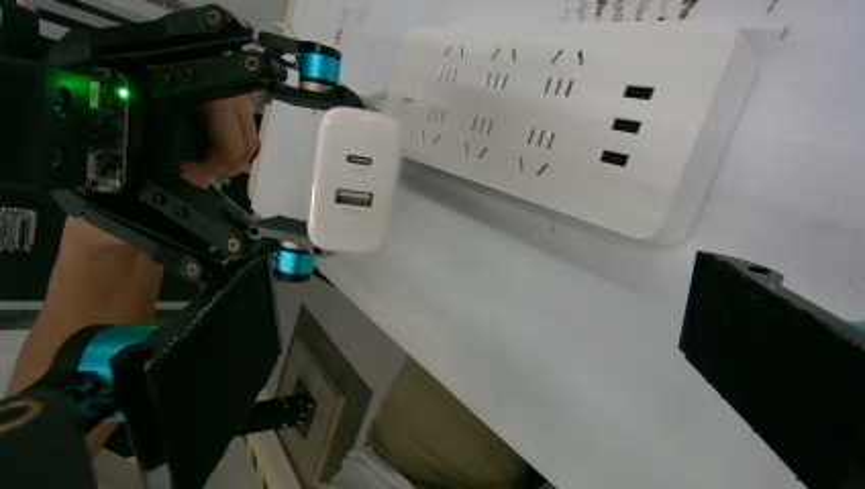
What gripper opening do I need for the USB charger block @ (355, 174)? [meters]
Something like 0.025 m.
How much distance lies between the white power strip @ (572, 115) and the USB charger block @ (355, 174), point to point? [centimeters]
They're about 11.4 cm apart.
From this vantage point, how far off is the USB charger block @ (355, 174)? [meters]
Depth: 0.143 m.
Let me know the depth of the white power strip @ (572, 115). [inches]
It's about 8.0 in away.
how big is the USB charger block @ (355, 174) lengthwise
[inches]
Probably 1.8 in.
